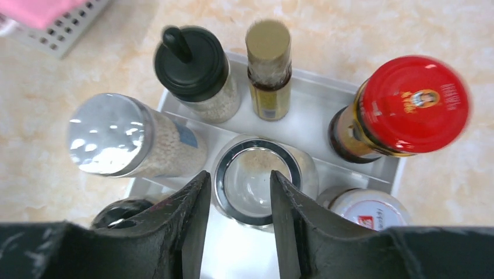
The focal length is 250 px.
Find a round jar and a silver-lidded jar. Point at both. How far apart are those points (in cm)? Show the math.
Round jar: pixel (403, 119), depth ≈ 16.0 cm
Silver-lidded jar: pixel (127, 142), depth ≈ 16.5 cm
Offset in the image plane ≈ 17.9 cm
Depth offset = 16.5 - 16.0 = 0.5 cm
Total distance = sqrt(offset in the image plane^2 + depth offset^2) = sqrt(17.9^2 + 0.5^2) = 17.9 cm
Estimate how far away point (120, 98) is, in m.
0.170
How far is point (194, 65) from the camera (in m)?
0.211
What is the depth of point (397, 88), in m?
0.163
